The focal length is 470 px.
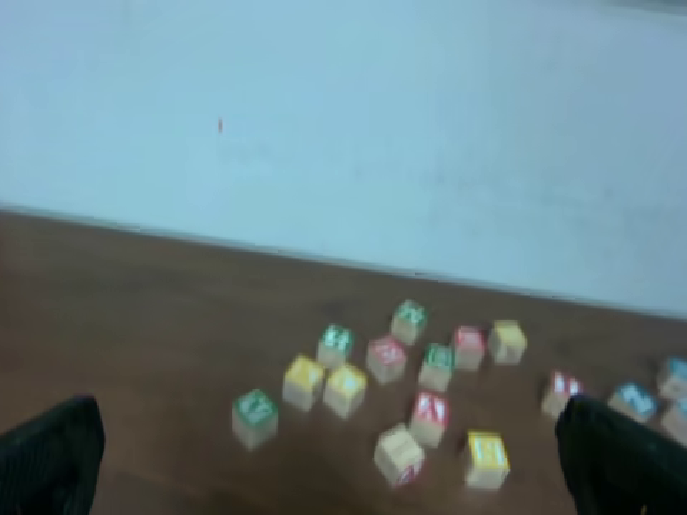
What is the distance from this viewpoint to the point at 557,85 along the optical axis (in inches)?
20.28

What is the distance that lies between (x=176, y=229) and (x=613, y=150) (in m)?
0.57

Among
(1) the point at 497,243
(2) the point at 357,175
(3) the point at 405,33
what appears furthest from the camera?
(1) the point at 497,243

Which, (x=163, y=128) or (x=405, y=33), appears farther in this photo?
(x=163, y=128)

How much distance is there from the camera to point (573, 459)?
92 mm

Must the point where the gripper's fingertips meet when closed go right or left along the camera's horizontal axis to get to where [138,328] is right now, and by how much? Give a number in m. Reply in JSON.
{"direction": "left", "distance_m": 0.221}

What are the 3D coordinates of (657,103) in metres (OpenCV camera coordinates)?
(0.344, -0.169, 0.518)

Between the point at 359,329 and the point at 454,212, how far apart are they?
0.653ft

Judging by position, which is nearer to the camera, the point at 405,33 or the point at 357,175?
the point at 405,33

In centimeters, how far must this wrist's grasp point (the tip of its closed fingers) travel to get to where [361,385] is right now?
35.7

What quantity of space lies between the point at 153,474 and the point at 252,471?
8.0 centimetres

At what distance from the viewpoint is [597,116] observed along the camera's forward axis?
1.739ft

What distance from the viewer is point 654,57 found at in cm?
49.4

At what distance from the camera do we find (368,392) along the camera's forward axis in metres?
0.47

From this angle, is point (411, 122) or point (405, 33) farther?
point (411, 122)

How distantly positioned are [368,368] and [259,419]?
14.6 cm

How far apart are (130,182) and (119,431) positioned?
35.3 centimetres

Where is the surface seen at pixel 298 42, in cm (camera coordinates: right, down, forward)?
(-5.1, -23.9, 51.3)

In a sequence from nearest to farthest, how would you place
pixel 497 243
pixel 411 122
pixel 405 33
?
pixel 405 33, pixel 411 122, pixel 497 243

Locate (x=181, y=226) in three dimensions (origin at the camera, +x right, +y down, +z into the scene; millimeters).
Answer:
(-232, -44, 654)

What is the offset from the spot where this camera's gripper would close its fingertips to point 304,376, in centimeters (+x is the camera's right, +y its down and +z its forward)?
(-3.3, 7.9, 34.4)

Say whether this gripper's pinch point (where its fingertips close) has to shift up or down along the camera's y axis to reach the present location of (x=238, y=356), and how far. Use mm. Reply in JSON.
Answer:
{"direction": "down", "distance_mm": 71}

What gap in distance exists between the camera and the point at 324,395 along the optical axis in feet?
1.48

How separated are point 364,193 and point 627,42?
1.063 ft

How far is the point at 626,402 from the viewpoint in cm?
47.3

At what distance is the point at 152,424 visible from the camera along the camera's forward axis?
1.336 ft

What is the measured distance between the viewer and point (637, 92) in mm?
513
